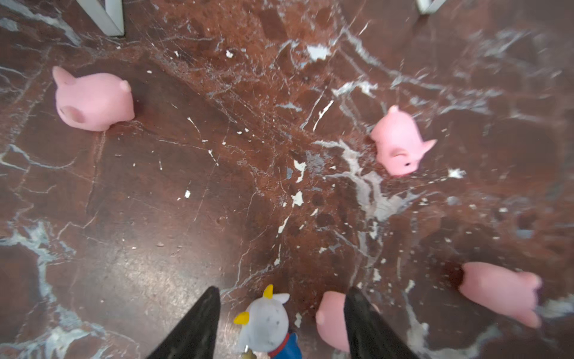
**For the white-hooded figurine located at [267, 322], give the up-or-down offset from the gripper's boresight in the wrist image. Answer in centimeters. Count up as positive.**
-3.9

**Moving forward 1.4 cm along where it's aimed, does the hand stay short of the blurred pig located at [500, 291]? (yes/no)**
yes

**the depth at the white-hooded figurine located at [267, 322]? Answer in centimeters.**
12.2

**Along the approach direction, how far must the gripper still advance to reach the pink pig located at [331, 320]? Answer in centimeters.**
1.5

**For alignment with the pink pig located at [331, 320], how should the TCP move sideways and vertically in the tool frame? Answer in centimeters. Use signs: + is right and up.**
(3.4, -4.3)

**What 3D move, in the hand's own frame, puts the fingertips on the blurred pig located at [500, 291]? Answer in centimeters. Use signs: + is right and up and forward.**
(15.7, -4.1, 3.1)

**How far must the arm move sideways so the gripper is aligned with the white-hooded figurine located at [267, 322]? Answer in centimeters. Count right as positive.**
-0.6

